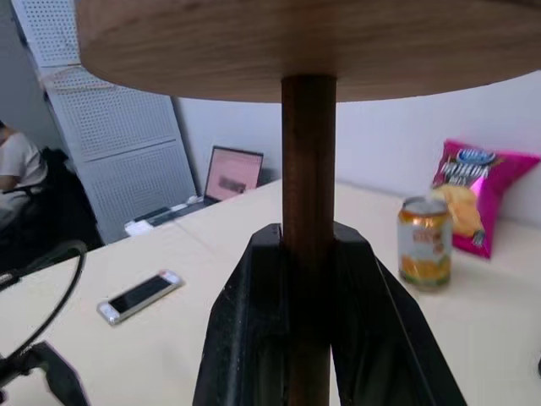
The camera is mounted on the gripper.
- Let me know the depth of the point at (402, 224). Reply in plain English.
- It's roughly 42.6 cm from the lens.
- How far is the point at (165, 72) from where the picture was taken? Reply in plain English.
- Approximately 7.2 cm.
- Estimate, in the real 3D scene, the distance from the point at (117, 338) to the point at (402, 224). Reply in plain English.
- 40.1 cm or so.
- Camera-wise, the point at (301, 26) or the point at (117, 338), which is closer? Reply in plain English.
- The point at (301, 26) is nearer the lens.
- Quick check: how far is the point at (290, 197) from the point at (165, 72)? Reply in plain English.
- Close to 3.9 cm.
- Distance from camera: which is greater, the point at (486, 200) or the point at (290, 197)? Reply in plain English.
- the point at (486, 200)
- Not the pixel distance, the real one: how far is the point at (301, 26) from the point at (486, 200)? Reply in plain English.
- It's about 57.7 cm.
